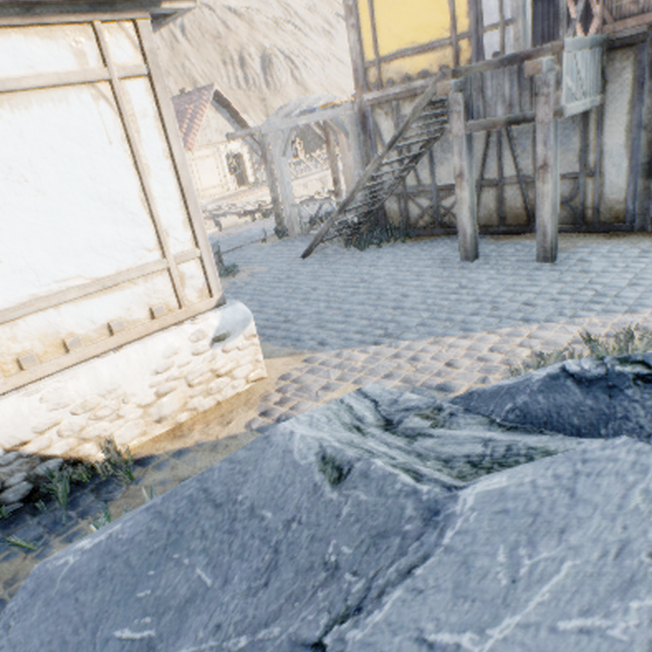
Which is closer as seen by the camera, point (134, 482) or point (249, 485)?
point (249, 485)

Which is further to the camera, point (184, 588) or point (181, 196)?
point (181, 196)

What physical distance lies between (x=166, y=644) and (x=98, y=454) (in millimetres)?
3766

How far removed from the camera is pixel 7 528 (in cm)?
446

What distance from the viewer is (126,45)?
5.31 m

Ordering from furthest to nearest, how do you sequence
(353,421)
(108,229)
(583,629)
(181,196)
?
(181,196)
(108,229)
(353,421)
(583,629)

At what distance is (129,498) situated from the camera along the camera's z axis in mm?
4573

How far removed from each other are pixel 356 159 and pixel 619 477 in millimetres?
12366

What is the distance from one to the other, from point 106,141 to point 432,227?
326 inches

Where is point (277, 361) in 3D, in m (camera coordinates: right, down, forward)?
(-0.66, 0.51, 7.01)

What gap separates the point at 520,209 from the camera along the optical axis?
1080cm

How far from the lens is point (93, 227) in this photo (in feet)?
17.2

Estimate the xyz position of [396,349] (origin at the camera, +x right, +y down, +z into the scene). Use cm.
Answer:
(87, 34, 666)

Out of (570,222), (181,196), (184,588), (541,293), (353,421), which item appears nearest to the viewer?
(184,588)

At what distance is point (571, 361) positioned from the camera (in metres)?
2.36

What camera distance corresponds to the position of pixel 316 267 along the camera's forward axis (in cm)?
1159

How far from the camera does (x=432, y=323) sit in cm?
729

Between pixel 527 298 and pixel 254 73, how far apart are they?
262 feet

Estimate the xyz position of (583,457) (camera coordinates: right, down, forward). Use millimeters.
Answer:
(790, 415, 1625)

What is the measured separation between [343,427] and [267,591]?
2.55 feet

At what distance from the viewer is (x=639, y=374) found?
2210mm

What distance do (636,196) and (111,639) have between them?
33.3 ft
